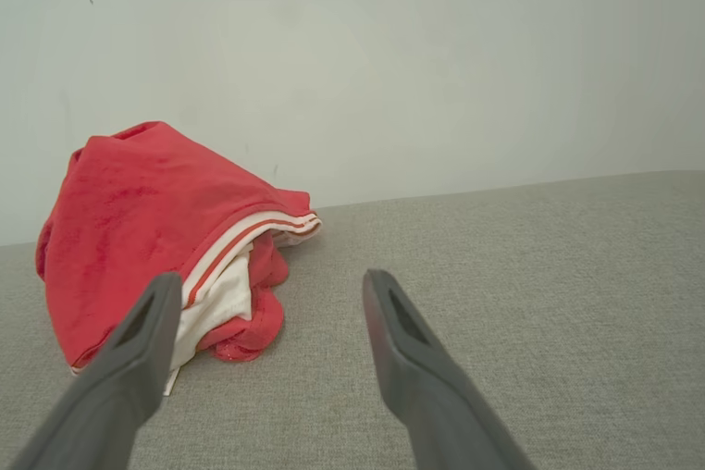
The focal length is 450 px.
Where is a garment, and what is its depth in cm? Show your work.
Location: (162, 209)
Edge pixels: (49, 218), (281, 312)
Size in the image = sqrt((281 - 49)**2 + (312 - 218)**2) = 250 px
Physical size ~ 14.6 cm
Depth = focal length * physical size / size in the image = 450 * 14.6 / 250 = 26.3 cm
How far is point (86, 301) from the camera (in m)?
0.237
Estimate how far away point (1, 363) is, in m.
0.308
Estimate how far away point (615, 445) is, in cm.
18.9
